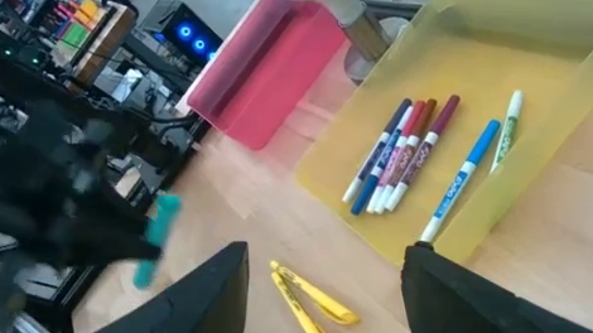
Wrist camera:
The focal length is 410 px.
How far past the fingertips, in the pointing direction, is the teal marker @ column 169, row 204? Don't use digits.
Two hundred thirty-two millimetres
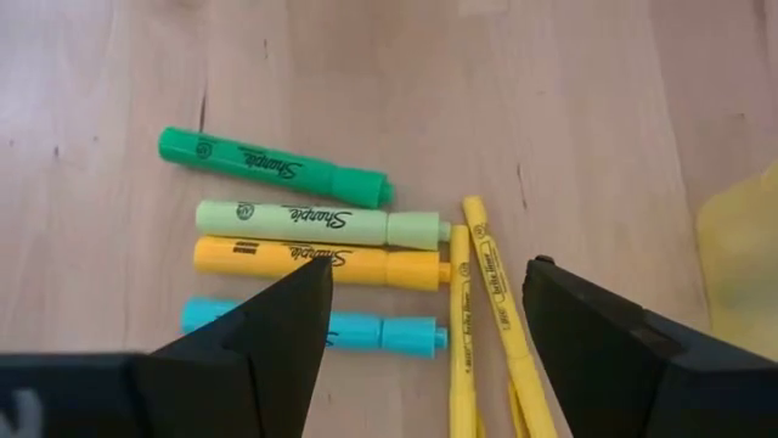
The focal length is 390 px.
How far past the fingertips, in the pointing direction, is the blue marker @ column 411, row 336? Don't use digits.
Forty-seven millimetres
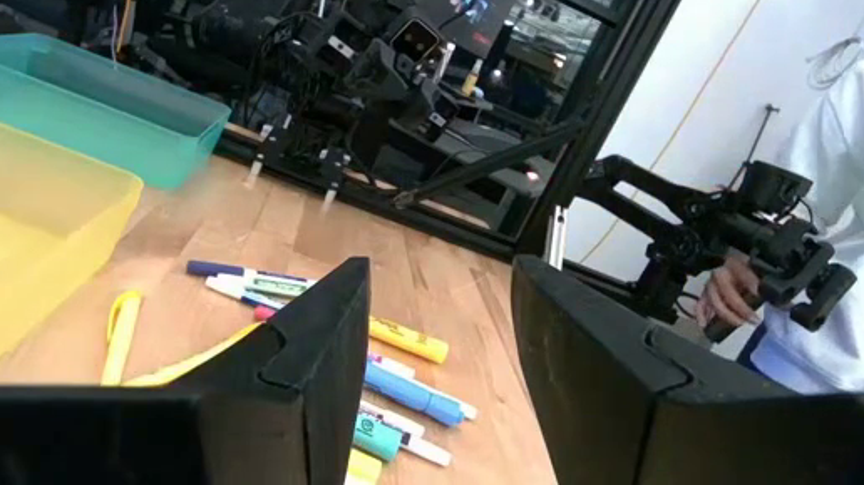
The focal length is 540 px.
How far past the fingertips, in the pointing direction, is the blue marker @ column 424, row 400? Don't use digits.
Two hundred twenty-seven millimetres
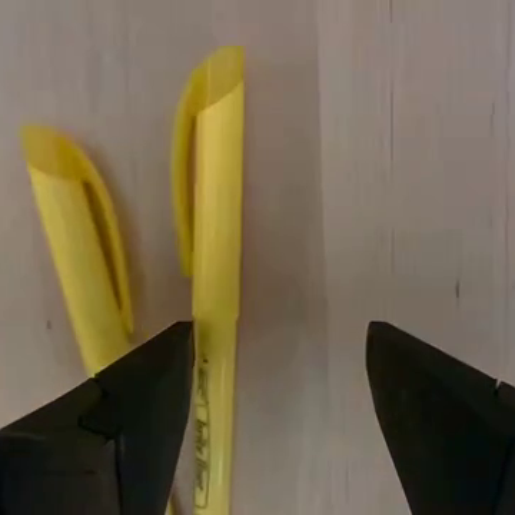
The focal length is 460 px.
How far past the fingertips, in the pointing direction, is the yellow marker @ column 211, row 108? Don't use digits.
Thirteen millimetres
